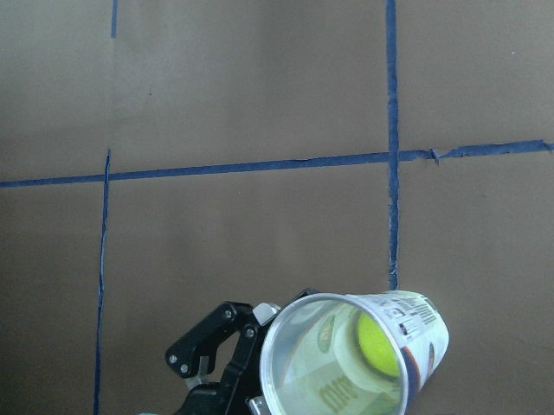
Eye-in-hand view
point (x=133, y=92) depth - 0.564 m
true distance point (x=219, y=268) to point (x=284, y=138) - 0.172 m
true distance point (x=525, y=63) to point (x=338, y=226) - 0.225 m
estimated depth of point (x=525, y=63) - 0.355 m
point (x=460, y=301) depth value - 0.364 m
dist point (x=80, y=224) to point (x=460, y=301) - 0.514 m
